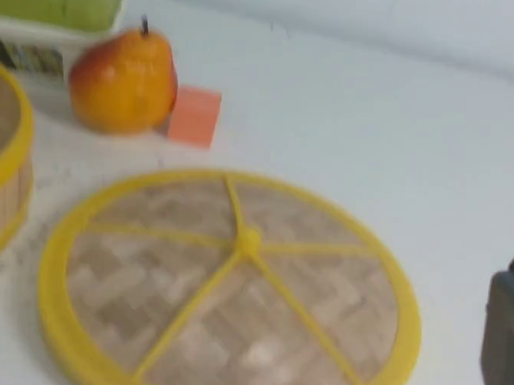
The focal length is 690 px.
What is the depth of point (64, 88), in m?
0.58
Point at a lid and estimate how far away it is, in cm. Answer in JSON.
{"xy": [227, 301], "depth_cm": 37.5}
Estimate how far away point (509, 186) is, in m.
0.59
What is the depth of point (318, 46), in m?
0.76
